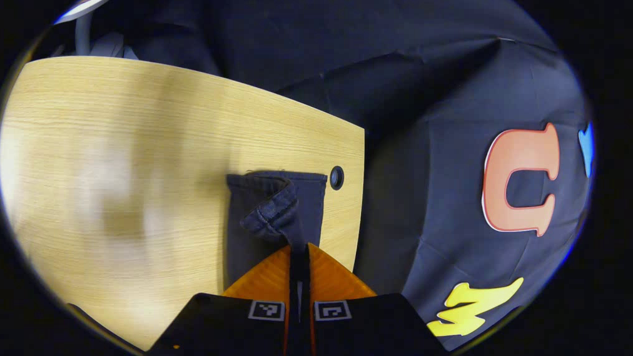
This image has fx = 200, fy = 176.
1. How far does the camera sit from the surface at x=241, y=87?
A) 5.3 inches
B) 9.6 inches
B) 9.6 inches
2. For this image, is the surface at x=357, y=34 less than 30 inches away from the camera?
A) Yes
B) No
A) Yes
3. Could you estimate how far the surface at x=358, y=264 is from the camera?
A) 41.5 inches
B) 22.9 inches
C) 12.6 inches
B) 22.9 inches
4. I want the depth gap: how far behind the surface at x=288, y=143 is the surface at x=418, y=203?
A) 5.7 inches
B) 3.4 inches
A) 5.7 inches
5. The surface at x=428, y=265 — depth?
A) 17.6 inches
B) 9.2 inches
A) 17.6 inches
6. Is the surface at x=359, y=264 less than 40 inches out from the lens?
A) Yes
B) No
A) Yes
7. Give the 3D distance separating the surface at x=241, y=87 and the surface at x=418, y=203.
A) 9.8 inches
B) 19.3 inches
B) 19.3 inches
